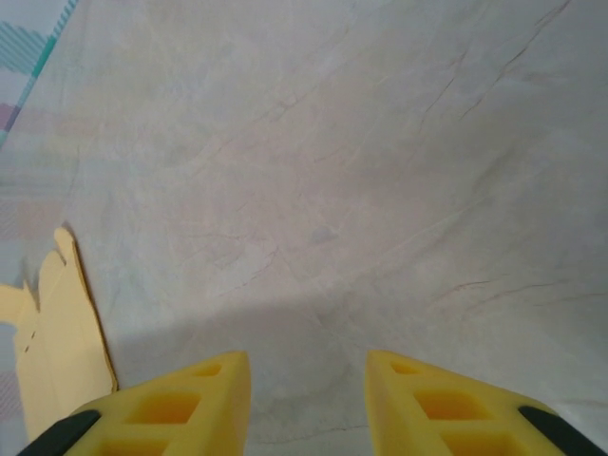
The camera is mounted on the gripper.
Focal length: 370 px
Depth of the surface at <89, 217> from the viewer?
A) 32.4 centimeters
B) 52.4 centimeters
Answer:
A) 32.4 centimeters
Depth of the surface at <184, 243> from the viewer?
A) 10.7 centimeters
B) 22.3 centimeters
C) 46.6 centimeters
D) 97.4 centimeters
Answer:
B) 22.3 centimeters
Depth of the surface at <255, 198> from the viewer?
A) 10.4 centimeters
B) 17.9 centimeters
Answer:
B) 17.9 centimeters
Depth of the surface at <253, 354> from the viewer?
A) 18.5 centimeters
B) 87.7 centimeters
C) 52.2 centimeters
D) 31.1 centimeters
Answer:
A) 18.5 centimeters
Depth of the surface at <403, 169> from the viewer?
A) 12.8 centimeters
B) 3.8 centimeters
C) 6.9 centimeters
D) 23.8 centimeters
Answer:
A) 12.8 centimeters
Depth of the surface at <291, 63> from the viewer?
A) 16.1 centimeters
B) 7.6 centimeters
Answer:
A) 16.1 centimeters
